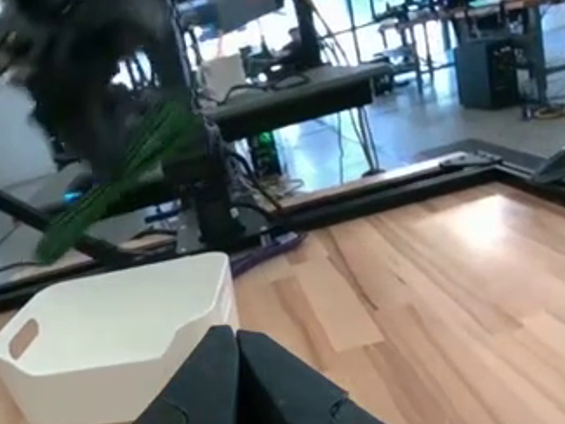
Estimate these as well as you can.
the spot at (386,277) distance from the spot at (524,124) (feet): 12.9
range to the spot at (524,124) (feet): 13.7
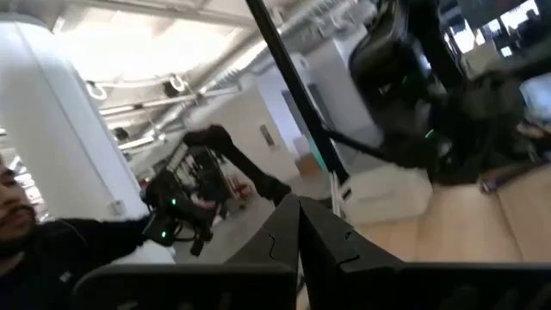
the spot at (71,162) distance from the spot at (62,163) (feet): 0.2
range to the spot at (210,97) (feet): 18.8
